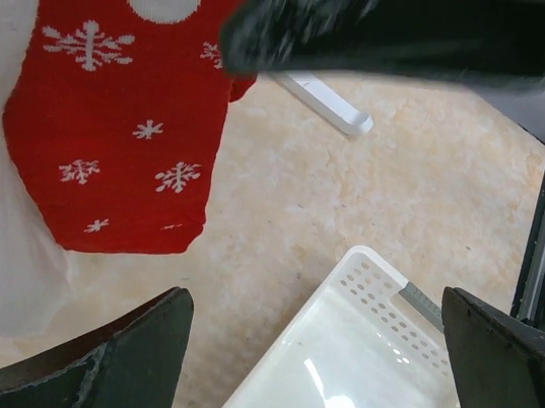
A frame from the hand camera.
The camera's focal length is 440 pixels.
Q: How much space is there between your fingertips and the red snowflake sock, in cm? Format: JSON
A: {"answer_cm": 10.0}
